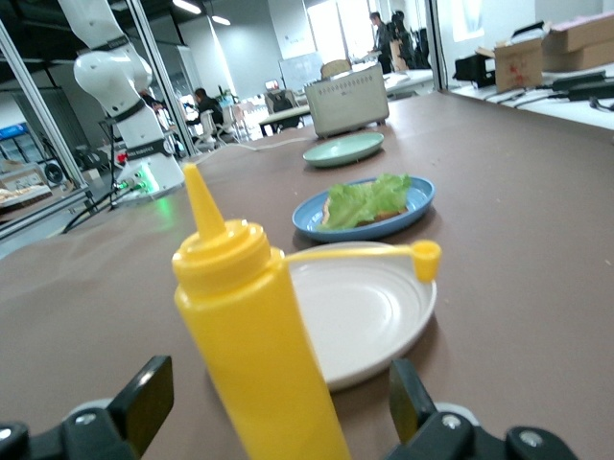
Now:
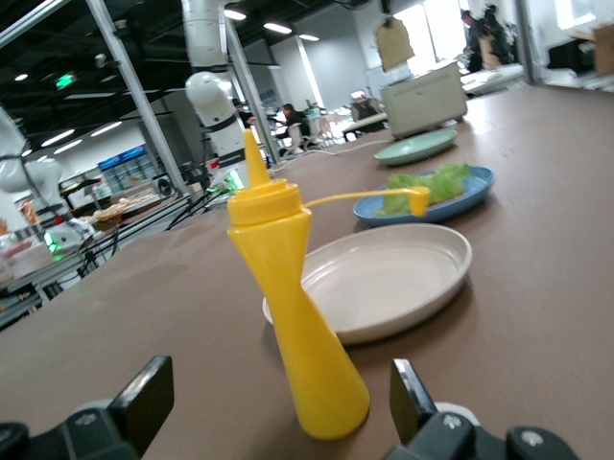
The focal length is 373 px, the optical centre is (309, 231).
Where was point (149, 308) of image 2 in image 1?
[50, 341]
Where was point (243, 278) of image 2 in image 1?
[171, 300]
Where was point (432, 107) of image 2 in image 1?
[355, 108]
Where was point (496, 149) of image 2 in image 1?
[423, 157]
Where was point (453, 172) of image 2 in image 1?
[394, 183]
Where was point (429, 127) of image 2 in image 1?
[352, 128]
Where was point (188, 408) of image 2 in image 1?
out of view
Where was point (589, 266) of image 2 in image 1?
[542, 293]
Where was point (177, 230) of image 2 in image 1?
[78, 235]
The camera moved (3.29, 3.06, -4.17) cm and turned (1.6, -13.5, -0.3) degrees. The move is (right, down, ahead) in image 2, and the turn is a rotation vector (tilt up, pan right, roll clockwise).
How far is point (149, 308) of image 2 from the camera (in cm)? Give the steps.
Match in image 1: (50, 341)
Lens distortion: small
Corrected for the turn = (50, 341) rotated by (-1.6, 13.5, 0.3) degrees = (162, 338)
Parallax in y = 338 - 308 = 30 px
Pixels from centre = 338 - 231 = 107 px
Depth = (focal length * move down - pixels from centre * move ahead) / parallax = (373 * 3.06 - 107 * (-4.17)) / 30 = (1141.38 - (-446.19)) / 30 = 1587.57 / 30 = 52.9 cm
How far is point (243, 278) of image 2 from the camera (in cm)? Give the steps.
Match in image 1: (171, 300)
Lens distortion: small
Corrected for the turn = (171, 300) rotated by (-1.6, 13.5, 0.3) degrees = (264, 306)
Parallax in y = 306 - 278 = 28 px
Pixels from centre = 306 - 231 = 75 px
Depth = (focal length * move down - pixels from centre * move ahead) / parallax = (373 * 3.06 - 75 * (-4.17)) / 28 = (1141.38 - (-312.75)) / 28 = 1454.13 / 28 = 51.9 cm
